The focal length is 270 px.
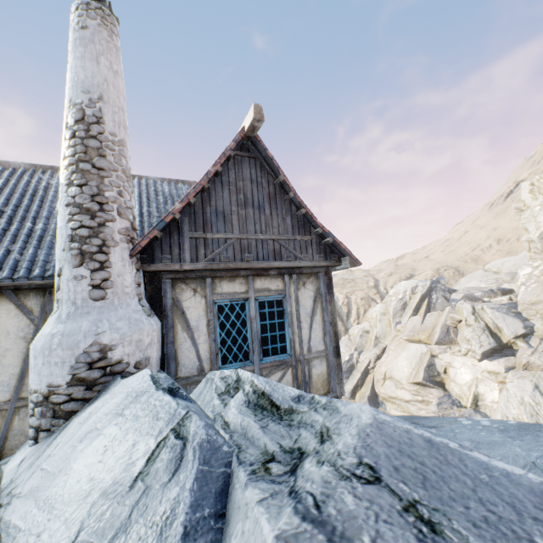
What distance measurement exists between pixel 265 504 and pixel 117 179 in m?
4.70

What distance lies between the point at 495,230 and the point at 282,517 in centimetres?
6960

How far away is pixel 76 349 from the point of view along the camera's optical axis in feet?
11.7

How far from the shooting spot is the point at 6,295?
4.48 metres

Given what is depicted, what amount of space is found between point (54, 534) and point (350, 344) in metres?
34.1

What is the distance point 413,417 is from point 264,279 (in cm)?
381

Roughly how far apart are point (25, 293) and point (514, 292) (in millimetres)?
33978

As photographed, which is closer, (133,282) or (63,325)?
(63,325)

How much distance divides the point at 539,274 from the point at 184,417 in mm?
33418

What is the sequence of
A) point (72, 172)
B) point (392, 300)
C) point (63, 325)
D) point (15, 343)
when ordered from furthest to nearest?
1. point (392, 300)
2. point (15, 343)
3. point (72, 172)
4. point (63, 325)

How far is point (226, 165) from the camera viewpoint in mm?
5598

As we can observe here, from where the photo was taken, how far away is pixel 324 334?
6.26 meters

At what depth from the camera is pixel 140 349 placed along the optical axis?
401 cm

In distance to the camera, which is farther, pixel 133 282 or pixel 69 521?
pixel 133 282

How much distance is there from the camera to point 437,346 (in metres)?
24.8

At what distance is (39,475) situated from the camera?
2.64 meters

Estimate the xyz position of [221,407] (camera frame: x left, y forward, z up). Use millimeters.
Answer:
(576, 3148, -1579)

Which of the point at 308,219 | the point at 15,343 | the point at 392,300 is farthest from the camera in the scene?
the point at 392,300

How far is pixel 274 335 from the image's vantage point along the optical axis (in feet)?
18.8

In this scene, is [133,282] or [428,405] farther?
[428,405]

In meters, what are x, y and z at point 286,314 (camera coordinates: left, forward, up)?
(-0.32, 5.92, -0.93)

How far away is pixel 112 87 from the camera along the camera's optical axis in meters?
4.58

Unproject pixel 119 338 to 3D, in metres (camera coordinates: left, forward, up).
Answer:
(2.13, 3.80, -0.94)
